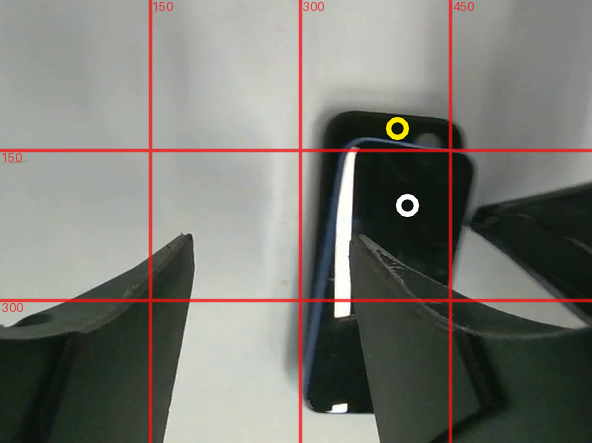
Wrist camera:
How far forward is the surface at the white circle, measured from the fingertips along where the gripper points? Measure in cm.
~4.5cm

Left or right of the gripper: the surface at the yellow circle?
Right

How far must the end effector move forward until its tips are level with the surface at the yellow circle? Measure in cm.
~7.6cm

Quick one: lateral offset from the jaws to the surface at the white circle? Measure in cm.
Right by 7.2cm

